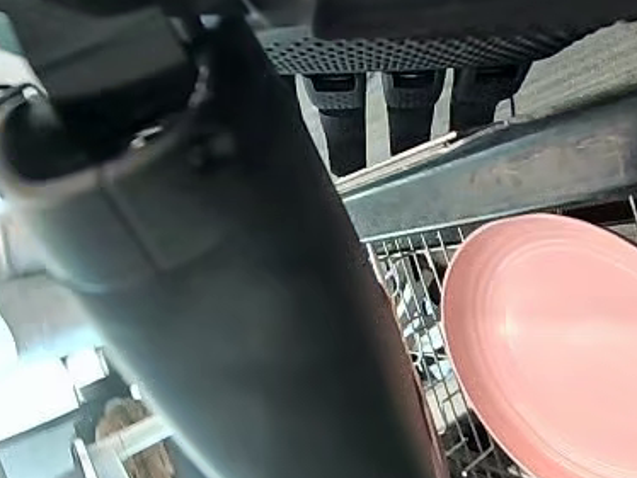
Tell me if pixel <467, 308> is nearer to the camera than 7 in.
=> no
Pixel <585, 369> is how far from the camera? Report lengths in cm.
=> 30.4 cm
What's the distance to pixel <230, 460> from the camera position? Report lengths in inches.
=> 2.7 in
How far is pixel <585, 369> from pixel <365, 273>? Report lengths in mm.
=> 296 mm
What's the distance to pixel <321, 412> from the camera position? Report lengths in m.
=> 0.066 m
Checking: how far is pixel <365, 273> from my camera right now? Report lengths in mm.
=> 68 mm
